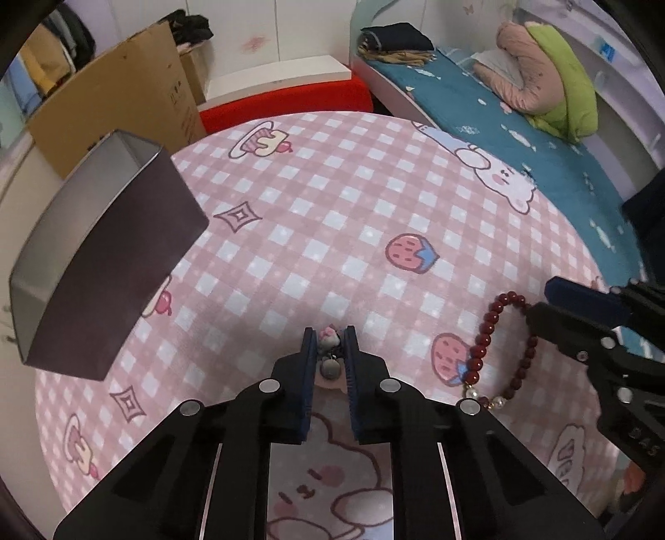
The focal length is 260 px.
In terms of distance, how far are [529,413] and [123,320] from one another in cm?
25.6

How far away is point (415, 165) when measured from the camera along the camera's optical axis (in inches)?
7.00

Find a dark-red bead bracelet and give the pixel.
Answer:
[505,353]

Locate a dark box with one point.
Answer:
(104, 271)

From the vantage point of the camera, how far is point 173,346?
12.5cm

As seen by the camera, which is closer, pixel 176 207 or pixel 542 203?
pixel 176 207

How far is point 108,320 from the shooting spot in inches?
4.18

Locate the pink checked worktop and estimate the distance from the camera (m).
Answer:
(332, 231), 0.153 m

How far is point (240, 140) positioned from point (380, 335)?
0.191m

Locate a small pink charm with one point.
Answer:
(328, 347)

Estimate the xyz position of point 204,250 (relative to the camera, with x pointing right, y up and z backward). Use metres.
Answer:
(-0.078, 0.017, -0.149)

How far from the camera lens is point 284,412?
0.070 metres

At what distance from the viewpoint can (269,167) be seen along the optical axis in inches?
6.94

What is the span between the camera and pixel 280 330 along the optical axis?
0.427ft

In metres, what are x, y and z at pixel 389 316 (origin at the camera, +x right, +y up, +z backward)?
(0.033, -0.021, -0.133)

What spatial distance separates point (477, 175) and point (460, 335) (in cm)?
13.7

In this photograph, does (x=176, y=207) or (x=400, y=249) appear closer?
(x=176, y=207)

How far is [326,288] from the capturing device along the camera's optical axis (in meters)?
0.139

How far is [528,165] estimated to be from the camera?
610 millimetres

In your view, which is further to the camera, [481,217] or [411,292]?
[481,217]

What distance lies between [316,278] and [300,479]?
0.109 m
